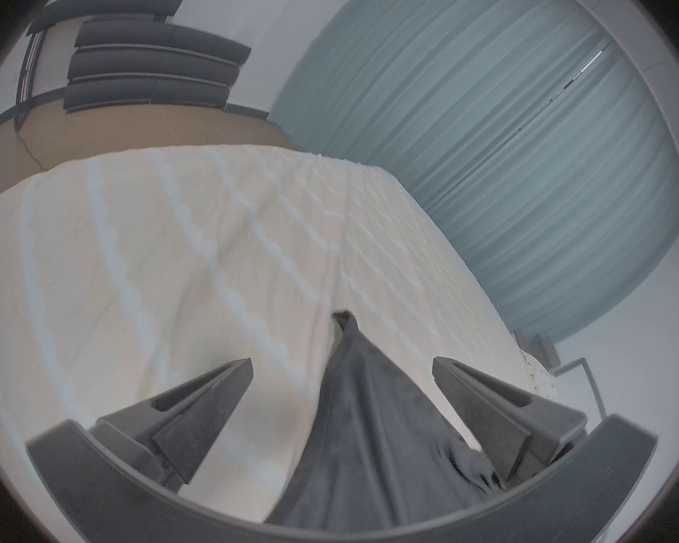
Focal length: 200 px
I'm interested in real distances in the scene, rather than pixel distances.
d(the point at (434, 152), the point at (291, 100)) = 1.3 m
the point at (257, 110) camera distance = 1.3 m
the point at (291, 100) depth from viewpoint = 1.4 m
